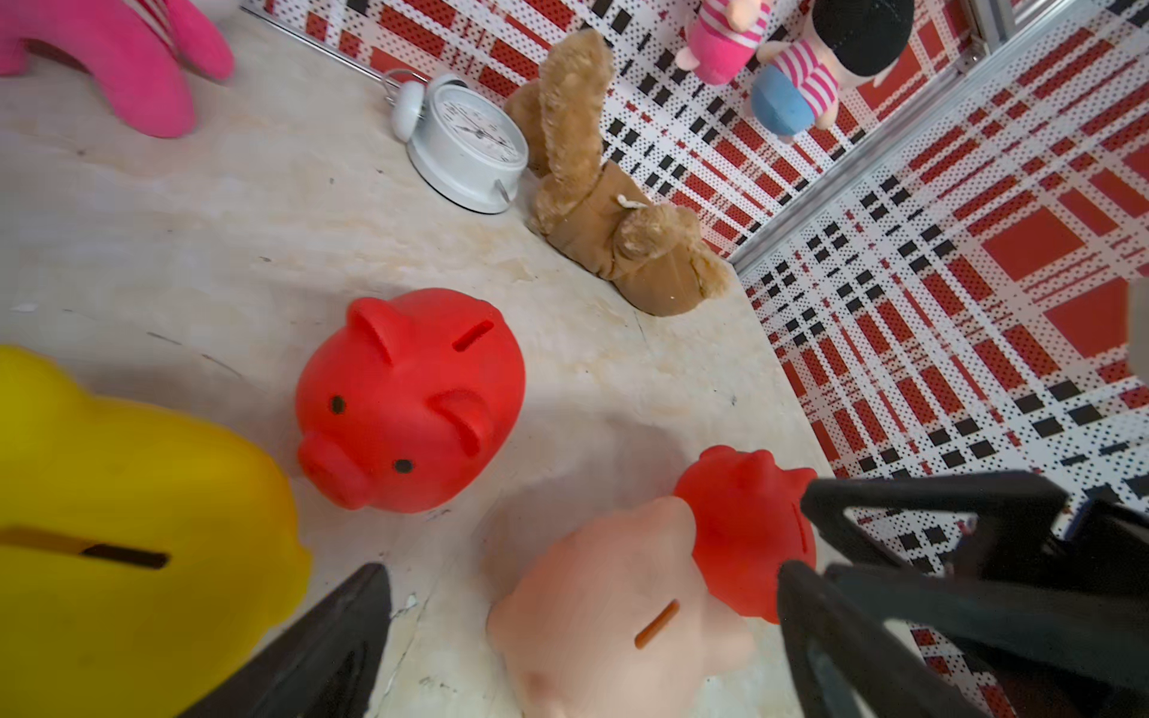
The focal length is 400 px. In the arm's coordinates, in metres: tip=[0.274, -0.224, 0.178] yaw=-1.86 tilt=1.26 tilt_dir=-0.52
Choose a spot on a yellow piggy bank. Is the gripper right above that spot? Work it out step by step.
Yellow piggy bank: pixel (153, 557)
Going straight down, the gripper lands at: (382, 661)
Error right in the image ≈ -0.090 m
Error up in the image ≈ 0.011 m
Image right, in the arm's axes = (cos(yaw), sin(yaw)) = (cos(-1.86), sin(-1.86)) = (-0.285, -0.958)
Image up, in the arm's axes = (-sin(yaw), cos(yaw)) = (0.958, -0.285)
Move = error right * image right + error up * image up = -0.090 * (-0.285, -0.958) + 0.011 * (0.958, -0.285) = (0.036, 0.083) m
Goal = tip + move = (0.274, -0.224) + (0.036, 0.083) = (0.310, -0.141) m
Distance to move = sqrt(0.036^2 + 0.083^2) = 0.090 m
Lined up (within 0.02 m)? 0.090 >= 0.02, so no
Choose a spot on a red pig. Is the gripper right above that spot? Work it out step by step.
Red pig: pixel (413, 385)
Going straight down, the gripper lands at: (382, 661)
Error right in the image ≈ -0.039 m (measured parallel to the ground, though from here the point appears right of the landing spot)
Error up in the image ≈ 0.082 m
Image right, in the arm's axes = (cos(yaw), sin(yaw)) = (cos(-1.86), sin(-1.86)) = (-0.285, -0.958)
Image up, in the arm's axes = (-sin(yaw), cos(yaw)) = (0.958, -0.285)
Move = error right * image right + error up * image up = -0.039 * (-0.285, -0.958) + 0.082 * (0.958, -0.285) = (0.090, 0.014) m
Goal = tip + move = (0.274, -0.224) + (0.090, 0.014) = (0.364, -0.210) m
Distance to move = sqrt(0.090^2 + 0.014^2) = 0.091 m
Lined up (within 0.02 m)? 0.091 >= 0.02, so no
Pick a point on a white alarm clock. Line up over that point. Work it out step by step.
White alarm clock: pixel (464, 140)
Going straight down, the gripper lands at: (382, 661)
Error right in the image ≈ -0.056 m (measured parallel to the ground, though from here the point appears right of the landing spot)
Error up in the image ≈ 0.356 m
Image right, in the arm's axes = (cos(yaw), sin(yaw)) = (cos(-1.86), sin(-1.86)) = (-0.285, -0.958)
Image up, in the arm's axes = (-sin(yaw), cos(yaw)) = (0.958, -0.285)
Move = error right * image right + error up * image up = -0.056 * (-0.285, -0.958) + 0.356 * (0.958, -0.285) = (0.357, -0.048) m
Goal = tip + move = (0.274, -0.224) + (0.357, -0.048) = (0.631, -0.272) m
Distance to move = sqrt(0.357^2 + (-0.048)^2) = 0.360 m
Lined up already (within 0.02 m)? 0.360 >= 0.02, so no
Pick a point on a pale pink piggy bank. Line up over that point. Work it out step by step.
Pale pink piggy bank: pixel (612, 632)
Going straight down, the gripper lands at: (382, 661)
Error right in the image ≈ 0.074 m
Error up in the image ≈ 0.006 m
Image right, in the arm's axes = (cos(yaw), sin(yaw)) = (cos(-1.86), sin(-1.86)) = (-0.285, -0.958)
Image up, in the arm's axes = (-sin(yaw), cos(yaw)) = (0.958, -0.285)
Move = error right * image right + error up * image up = 0.074 * (-0.285, -0.958) + 0.006 * (0.958, -0.285) = (-0.015, -0.073) m
Goal = tip + move = (0.274, -0.224) + (-0.015, -0.073) = (0.259, -0.297) m
Distance to move = sqrt((-0.015)^2 + (-0.073)^2) = 0.075 m
Lined up already (within 0.02 m)? 0.075 >= 0.02, so no
